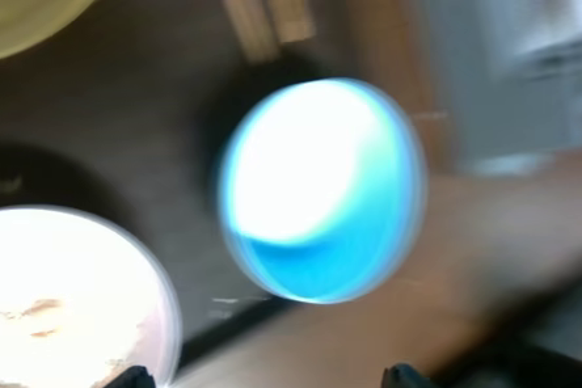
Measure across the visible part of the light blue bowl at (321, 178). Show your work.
True size: about 11.9 cm
Opposite edges: (300, 83), (343, 301)
Apparent size = sqrt((343 - 300)^2 + (301 - 83)^2) = 222 px
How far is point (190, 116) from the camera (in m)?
0.233
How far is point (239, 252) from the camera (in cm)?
25.6
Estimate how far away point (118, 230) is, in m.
0.225
